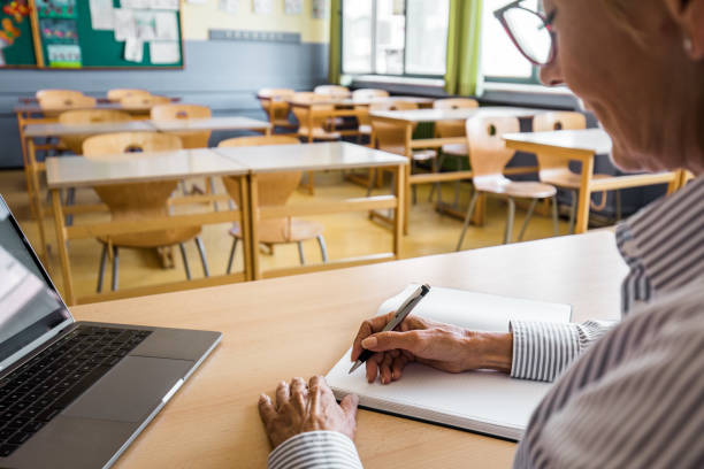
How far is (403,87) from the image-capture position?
6.56 metres

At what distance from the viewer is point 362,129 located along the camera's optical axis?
558 centimetres

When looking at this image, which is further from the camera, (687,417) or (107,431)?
(107,431)

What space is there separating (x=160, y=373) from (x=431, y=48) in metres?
5.97

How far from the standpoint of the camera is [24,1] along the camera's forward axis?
6016mm

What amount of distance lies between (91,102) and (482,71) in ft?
12.5

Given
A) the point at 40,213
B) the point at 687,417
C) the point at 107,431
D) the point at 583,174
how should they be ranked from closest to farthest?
the point at 687,417, the point at 107,431, the point at 583,174, the point at 40,213

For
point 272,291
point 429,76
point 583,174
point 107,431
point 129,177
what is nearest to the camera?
point 107,431

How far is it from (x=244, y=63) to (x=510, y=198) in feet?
16.5

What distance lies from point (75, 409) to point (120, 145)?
2.49 m

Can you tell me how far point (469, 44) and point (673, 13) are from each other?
508 cm

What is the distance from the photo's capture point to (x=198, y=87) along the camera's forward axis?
23.5ft

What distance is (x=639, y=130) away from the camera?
17.1 inches

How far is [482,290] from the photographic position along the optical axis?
1021mm

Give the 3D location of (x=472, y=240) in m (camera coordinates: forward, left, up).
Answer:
(3.94, -0.82, -0.04)

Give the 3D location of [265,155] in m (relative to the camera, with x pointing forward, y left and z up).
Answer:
(2.63, 0.40, 0.36)

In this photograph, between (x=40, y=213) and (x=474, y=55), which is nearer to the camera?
(x=40, y=213)

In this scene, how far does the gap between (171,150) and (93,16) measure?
14.5 feet

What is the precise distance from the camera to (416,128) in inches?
250

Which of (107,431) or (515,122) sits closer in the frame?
(107,431)

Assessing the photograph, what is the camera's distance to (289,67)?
7.57 meters

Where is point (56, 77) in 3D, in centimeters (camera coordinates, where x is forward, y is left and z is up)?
(640, 328, 174)

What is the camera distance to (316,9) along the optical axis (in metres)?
7.51
